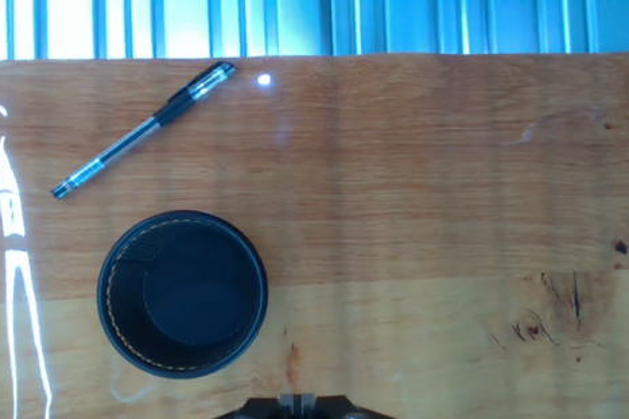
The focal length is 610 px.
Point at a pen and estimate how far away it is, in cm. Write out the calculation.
Pixel: (213, 76)
Opposite edges: (57, 198), (229, 63)
Span in pixels = √((229 - 57)² + (198 - 63)²) = 219 px
Real span ≈ 14.7 cm
Distance = focal length × real span / span in pixels = 610 × 14.7 / 219 = 40.9 cm
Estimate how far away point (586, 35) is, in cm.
45.8
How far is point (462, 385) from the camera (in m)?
0.429
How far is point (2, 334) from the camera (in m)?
0.405
